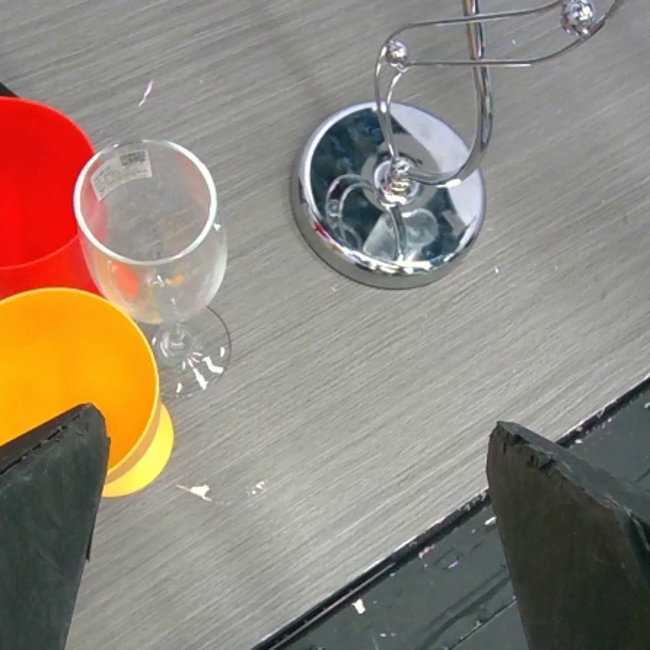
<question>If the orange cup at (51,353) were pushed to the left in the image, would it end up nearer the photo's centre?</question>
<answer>No.</answer>
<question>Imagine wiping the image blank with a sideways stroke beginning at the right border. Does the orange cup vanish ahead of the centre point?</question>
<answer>No.</answer>
